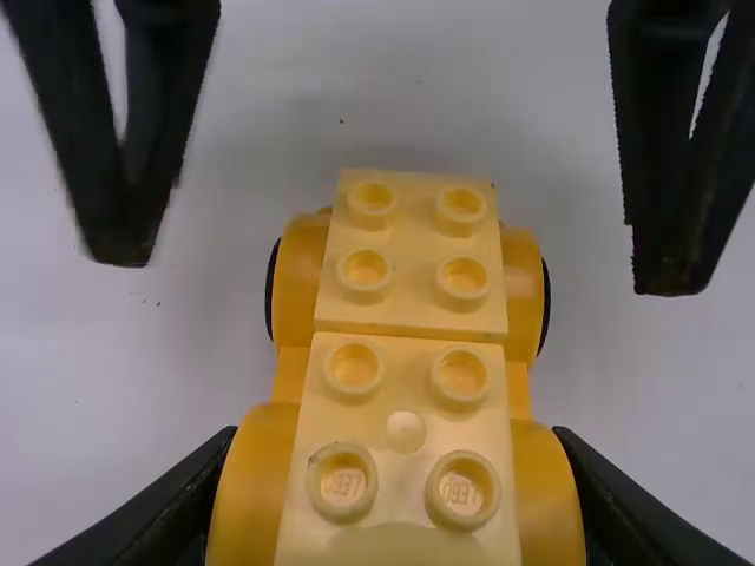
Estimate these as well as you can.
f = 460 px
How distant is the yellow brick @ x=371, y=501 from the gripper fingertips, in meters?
0.036

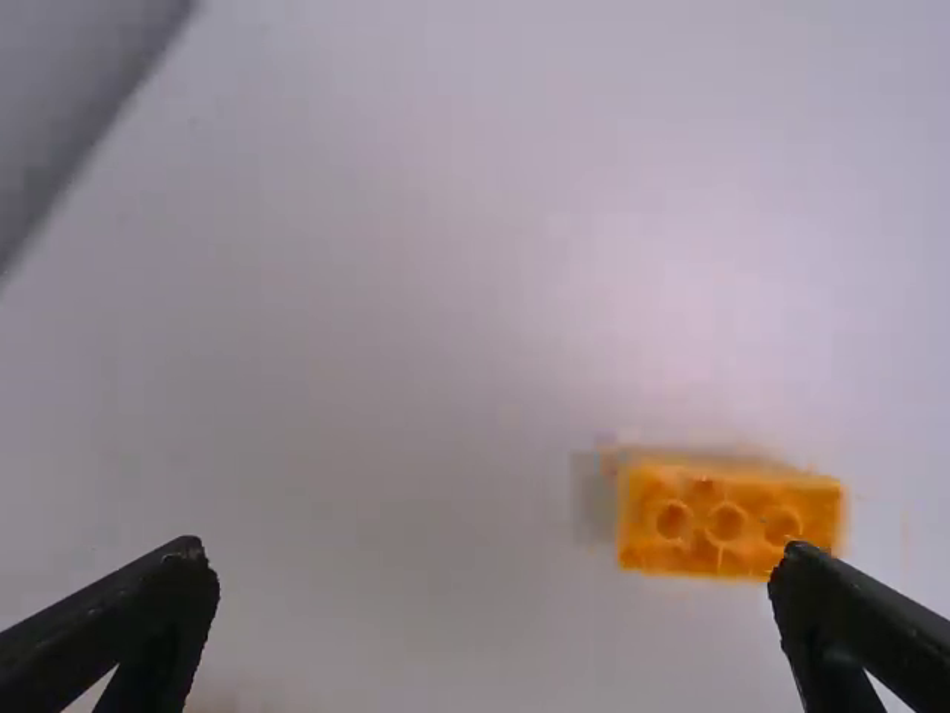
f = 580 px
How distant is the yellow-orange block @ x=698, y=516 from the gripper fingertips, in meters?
0.098

